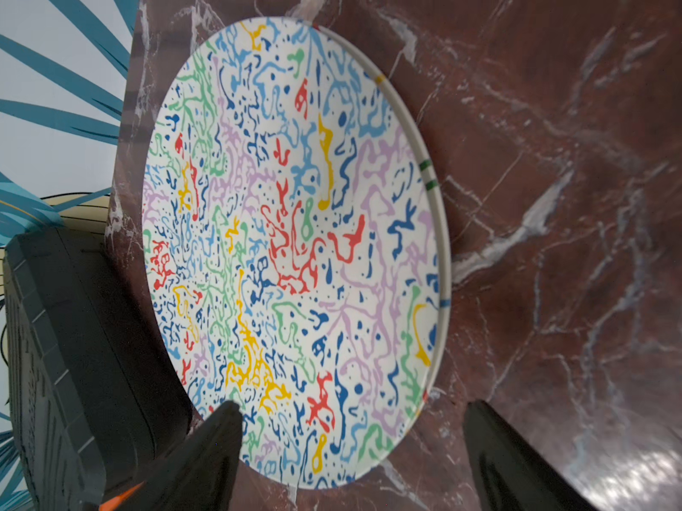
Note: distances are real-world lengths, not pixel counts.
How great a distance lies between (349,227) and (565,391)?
0.106 metres

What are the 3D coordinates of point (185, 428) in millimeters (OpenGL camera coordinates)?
(-142, -148, -272)

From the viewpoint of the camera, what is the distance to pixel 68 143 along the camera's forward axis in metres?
0.314

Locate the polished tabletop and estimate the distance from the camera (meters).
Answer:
(640,483), 0.095 meters

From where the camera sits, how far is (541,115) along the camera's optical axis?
9.9cm

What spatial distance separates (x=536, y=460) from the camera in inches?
2.63

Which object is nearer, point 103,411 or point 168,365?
point 103,411

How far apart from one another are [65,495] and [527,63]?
44.0 centimetres

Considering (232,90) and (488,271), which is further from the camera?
(232,90)

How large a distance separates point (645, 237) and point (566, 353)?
0.044 meters

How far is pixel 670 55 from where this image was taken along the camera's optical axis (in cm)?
8.0

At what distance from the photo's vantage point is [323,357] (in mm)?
161

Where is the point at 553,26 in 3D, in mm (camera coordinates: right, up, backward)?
(72, 73, -94)

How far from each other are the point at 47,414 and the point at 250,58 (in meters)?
0.347

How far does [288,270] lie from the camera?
0.557 feet

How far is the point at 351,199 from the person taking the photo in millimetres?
138

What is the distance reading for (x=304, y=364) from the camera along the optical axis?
0.171 m

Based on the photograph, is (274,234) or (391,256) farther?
(274,234)
